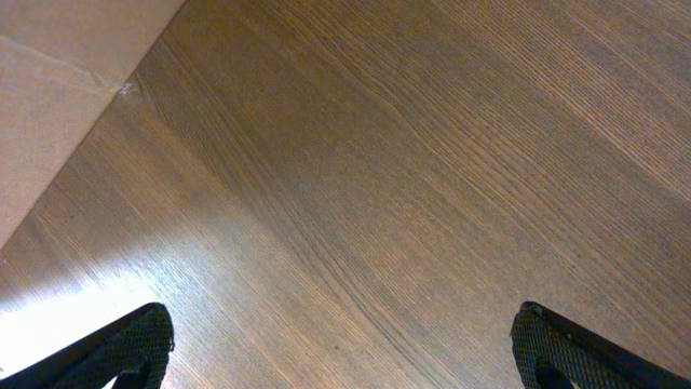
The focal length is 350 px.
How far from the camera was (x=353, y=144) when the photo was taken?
1.150 ft

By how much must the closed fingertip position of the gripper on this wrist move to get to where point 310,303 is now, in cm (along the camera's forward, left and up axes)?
(26.4, 3.7, -7.6)

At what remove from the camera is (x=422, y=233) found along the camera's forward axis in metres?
0.336

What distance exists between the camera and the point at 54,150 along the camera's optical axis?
40.5 centimetres

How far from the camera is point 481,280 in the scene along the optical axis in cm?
32.5

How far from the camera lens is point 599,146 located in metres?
0.305

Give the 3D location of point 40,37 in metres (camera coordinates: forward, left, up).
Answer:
(0.317, 0.281, 0.145)

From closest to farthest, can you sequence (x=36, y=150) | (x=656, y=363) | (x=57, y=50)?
(x=656, y=363) < (x=57, y=50) < (x=36, y=150)

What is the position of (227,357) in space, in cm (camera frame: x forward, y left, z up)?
(37.8, 13.1, -17.5)

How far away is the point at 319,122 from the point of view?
0.358 meters

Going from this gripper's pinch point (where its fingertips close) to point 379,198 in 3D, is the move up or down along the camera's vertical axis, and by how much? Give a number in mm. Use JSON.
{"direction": "up", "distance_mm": 31}

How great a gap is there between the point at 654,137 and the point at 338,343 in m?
0.341

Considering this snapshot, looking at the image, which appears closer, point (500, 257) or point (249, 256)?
point (500, 257)

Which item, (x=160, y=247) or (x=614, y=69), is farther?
(x=160, y=247)

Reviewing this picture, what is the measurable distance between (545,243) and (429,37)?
0.724ft

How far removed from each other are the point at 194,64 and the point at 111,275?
0.264 m

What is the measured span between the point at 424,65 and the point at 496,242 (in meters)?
0.180

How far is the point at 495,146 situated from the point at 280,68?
229 millimetres

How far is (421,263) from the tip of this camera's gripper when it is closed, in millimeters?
253

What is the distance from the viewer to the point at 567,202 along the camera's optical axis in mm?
310

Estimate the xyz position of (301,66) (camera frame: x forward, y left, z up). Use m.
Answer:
(0.362, 0.047, 0.134)

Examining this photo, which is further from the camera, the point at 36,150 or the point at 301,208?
the point at 36,150

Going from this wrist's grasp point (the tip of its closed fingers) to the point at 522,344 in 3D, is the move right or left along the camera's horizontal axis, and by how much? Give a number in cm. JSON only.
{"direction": "right", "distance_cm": 4.7}

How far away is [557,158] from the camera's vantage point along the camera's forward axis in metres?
0.312

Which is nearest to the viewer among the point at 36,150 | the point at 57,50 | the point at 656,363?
the point at 656,363

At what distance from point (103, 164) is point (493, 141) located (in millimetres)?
436

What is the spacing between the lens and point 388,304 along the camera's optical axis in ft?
1.123
